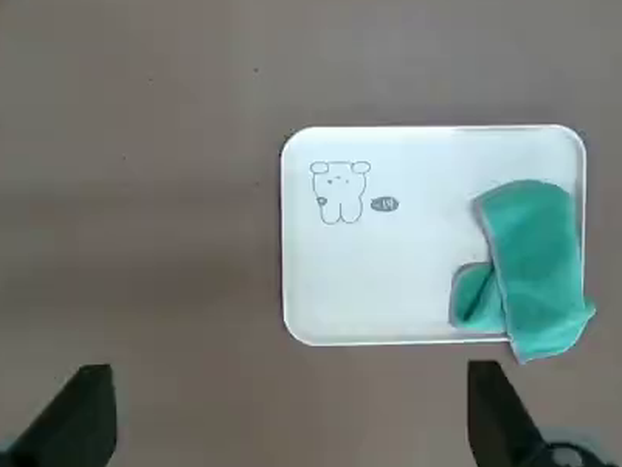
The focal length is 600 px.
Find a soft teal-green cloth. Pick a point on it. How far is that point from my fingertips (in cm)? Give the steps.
Where the fingertips would meet: at (296, 366), depth ≈ 15.6 cm
Soft teal-green cloth: at (525, 294), depth ≈ 58.7 cm
Forward = object depth - fingertip depth = 58.7 - 15.6 = 43.1 cm
Right of the fingertips ≈ 20.0 cm
Down from the fingertips ≈ 8.0 cm
Distance = sqrt(forward^2 + right^2 + down^2) = sqrt(43.1^2 + 20.0^2 + 8.0^2) = 48.2 cm
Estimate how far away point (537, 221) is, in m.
0.582
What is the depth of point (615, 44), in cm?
60.6
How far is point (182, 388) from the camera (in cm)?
60.9
